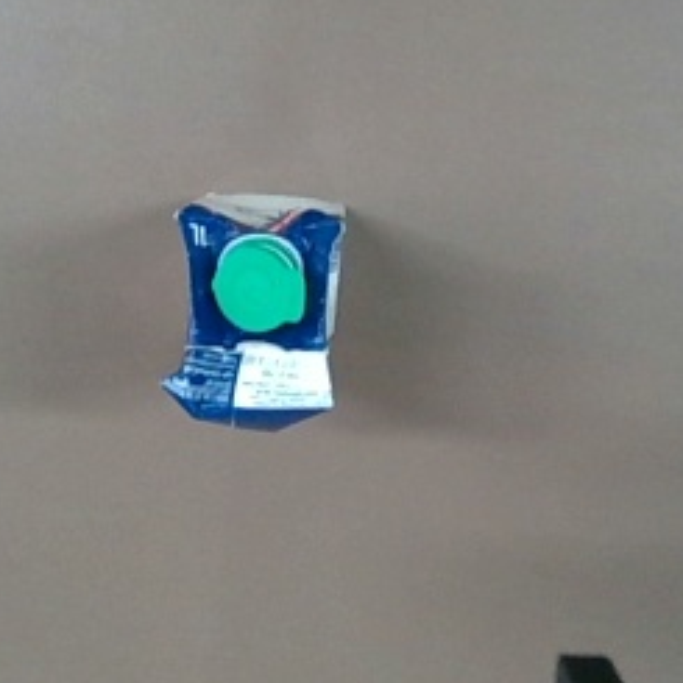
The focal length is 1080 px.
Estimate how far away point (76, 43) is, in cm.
56.7
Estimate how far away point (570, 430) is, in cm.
58.7
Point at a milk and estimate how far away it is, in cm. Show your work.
Pixel: (249, 305)
Opposite edges: (190, 307), (335, 317)
Apparent size = √((335 - 190)² + (317 - 307)²) = 145 px
True size ≈ 5.2 cm
Distance from the camera = focal length · true size / apparent size = 1080 · 5.2 / 145 = 38.7 cm
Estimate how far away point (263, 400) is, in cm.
38.5
